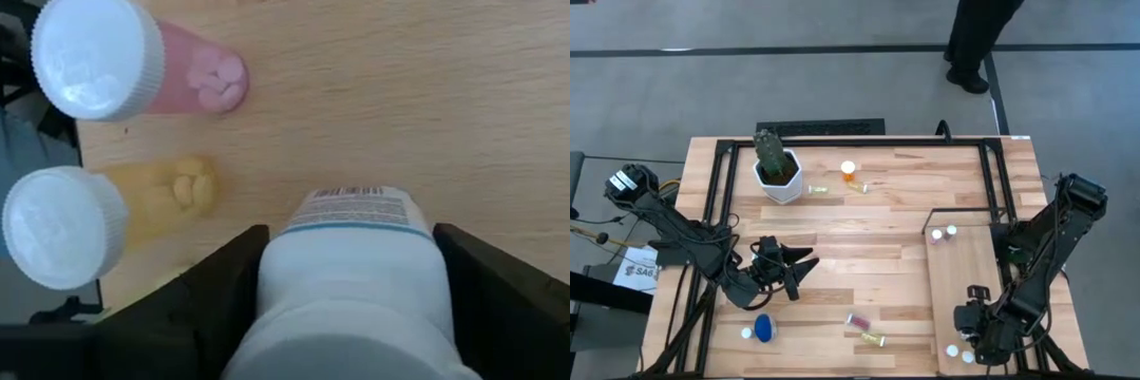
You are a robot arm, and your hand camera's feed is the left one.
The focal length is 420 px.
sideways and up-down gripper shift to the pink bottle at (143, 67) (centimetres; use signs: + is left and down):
[4.3, -4.7]
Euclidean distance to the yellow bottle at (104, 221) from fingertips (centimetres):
5.9
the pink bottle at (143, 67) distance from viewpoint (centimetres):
8.0
